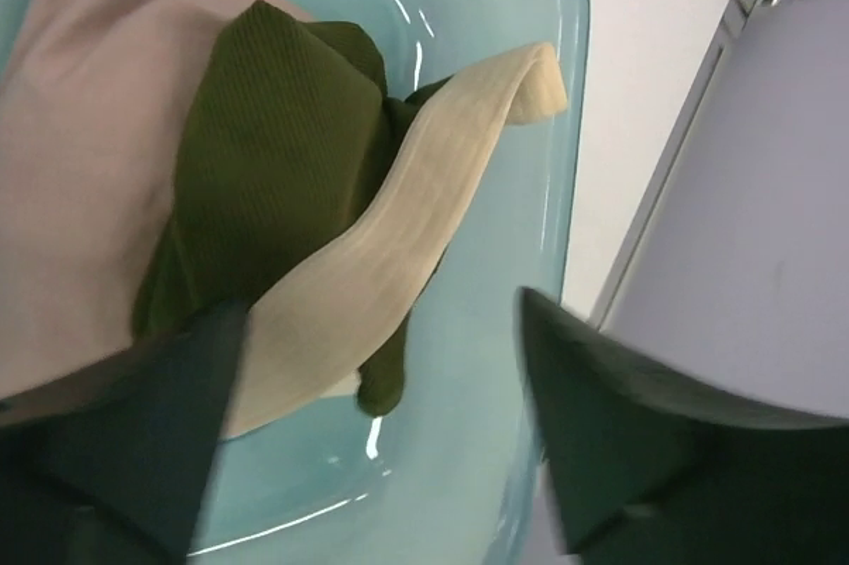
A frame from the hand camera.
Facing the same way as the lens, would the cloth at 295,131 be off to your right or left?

left

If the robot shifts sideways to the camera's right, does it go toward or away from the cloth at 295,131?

away from

